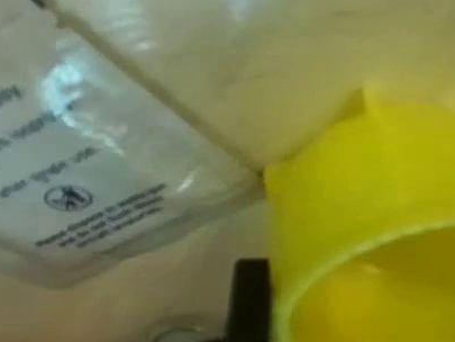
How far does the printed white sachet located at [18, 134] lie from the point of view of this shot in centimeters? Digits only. 14.7
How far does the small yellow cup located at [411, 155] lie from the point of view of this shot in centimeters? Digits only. 13.7
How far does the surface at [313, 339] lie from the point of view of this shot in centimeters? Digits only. 15.7
